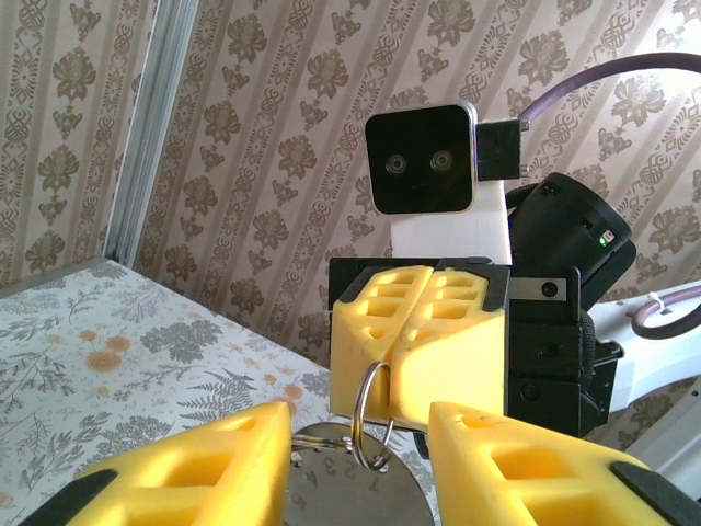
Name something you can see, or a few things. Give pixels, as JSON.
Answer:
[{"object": "round grey metal disc", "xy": [348, 490]}]

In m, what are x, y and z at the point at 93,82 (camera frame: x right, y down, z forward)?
(-0.372, -0.258, 0.602)

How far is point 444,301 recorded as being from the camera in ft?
0.42

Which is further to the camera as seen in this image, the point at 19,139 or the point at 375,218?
the point at 375,218

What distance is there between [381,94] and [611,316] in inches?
18.84

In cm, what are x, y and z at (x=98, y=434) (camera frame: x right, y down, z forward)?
(-27.0, 18.0, 44.6)

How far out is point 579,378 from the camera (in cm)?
16.1

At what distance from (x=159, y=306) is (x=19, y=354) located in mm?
210

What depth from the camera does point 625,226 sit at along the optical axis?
8.61 inches

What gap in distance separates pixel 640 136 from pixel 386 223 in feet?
1.25

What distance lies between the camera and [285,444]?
8.5cm

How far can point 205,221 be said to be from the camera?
767 mm

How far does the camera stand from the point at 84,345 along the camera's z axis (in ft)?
1.80

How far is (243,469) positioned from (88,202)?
2.529ft

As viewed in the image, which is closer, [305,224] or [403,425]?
[403,425]

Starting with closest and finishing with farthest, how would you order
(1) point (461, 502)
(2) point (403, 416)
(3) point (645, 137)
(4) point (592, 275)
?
(1) point (461, 502), (2) point (403, 416), (4) point (592, 275), (3) point (645, 137)

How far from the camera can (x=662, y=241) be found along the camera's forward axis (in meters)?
0.62

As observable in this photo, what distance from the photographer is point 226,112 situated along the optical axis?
2.316 ft
